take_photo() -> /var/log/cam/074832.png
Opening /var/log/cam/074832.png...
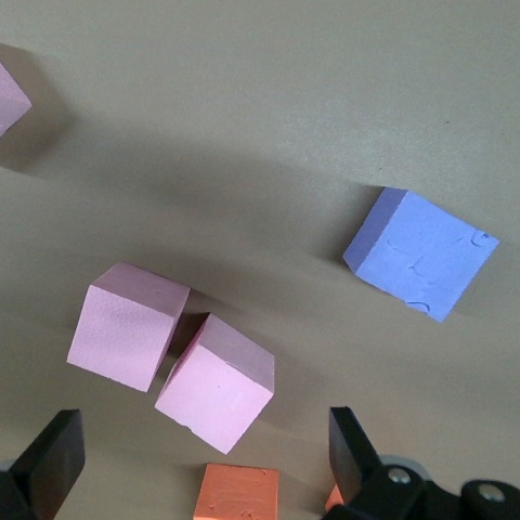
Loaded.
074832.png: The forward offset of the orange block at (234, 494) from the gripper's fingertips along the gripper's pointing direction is 150 millimeters.
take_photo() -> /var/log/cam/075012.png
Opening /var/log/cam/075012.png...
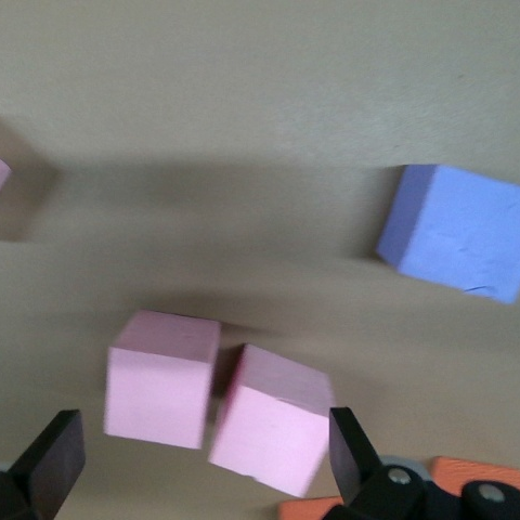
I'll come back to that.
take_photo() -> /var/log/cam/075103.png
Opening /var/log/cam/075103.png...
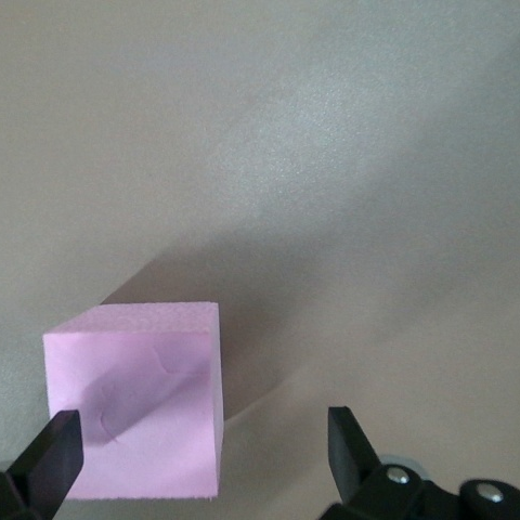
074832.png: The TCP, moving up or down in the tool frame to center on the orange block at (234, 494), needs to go 143 millimeters down.
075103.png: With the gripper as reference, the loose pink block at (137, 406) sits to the left.
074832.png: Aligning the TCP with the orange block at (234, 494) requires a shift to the right.
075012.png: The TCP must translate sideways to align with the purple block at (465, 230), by 129 millimeters right.
